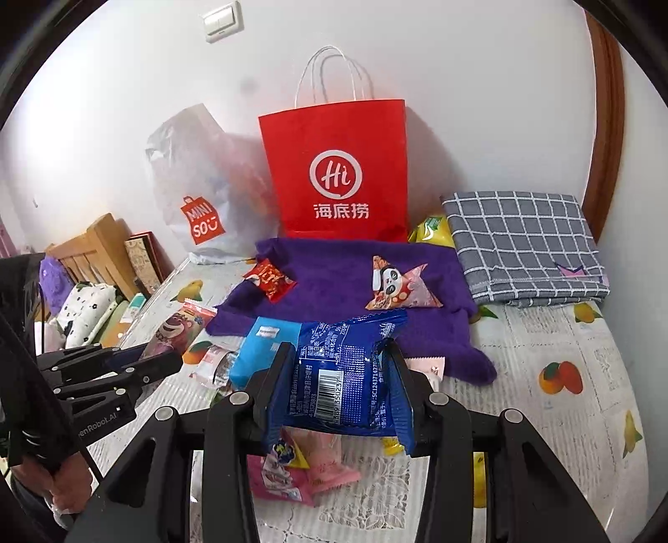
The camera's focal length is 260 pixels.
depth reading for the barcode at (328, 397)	10 centimeters
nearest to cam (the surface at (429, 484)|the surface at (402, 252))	The surface at (429, 484)
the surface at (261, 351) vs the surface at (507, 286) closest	The surface at (261, 351)
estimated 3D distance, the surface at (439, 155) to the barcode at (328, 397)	48 centimeters
